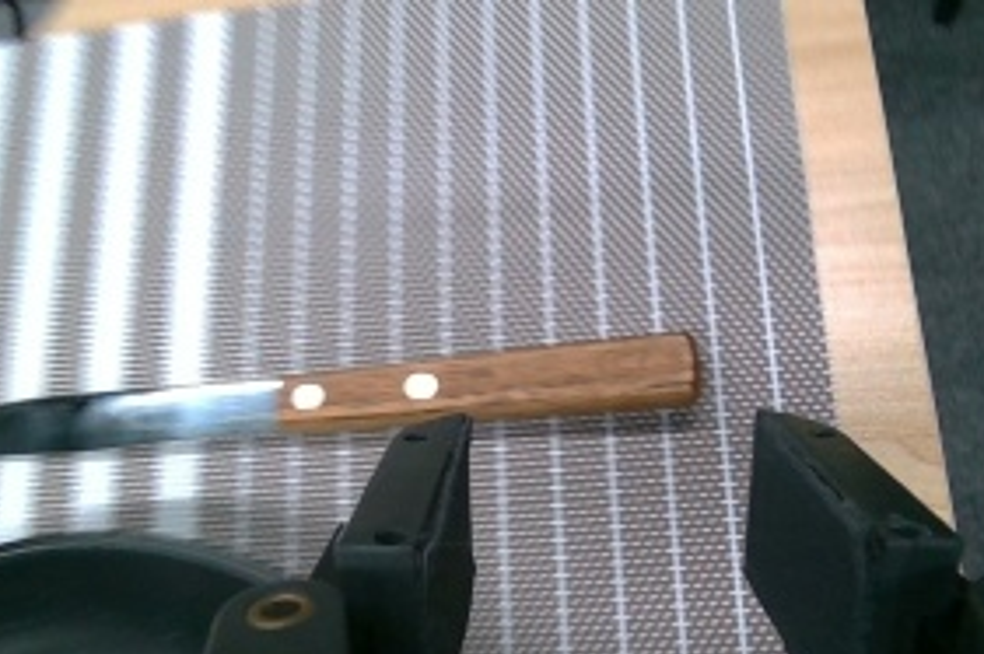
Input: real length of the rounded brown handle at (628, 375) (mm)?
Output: 95 millimeters
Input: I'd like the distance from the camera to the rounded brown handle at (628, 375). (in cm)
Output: 16.5 centimeters
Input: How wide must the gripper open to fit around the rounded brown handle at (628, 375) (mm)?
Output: 14 millimeters
